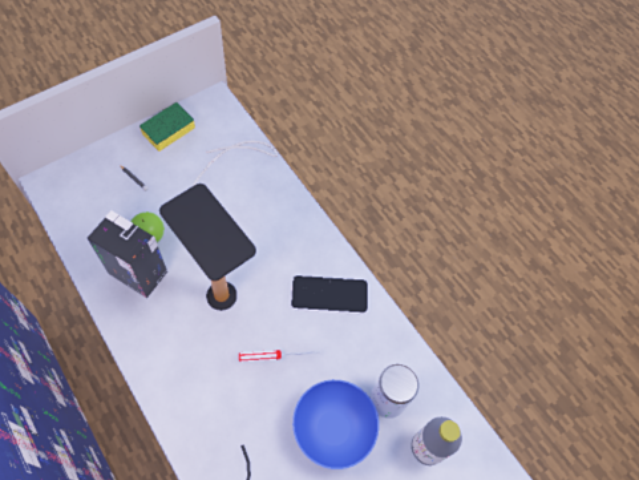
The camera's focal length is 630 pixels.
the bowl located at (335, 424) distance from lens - 112.1 centimeters
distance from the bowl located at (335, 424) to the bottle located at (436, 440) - 20.1 centimeters
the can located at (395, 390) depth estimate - 103.5 centimeters
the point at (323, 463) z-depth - 106.4 centimeters
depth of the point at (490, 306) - 193.1 centimeters
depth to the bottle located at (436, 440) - 99.1 centimeters
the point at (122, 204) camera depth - 129.7 centimeters
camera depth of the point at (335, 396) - 113.1 centimeters
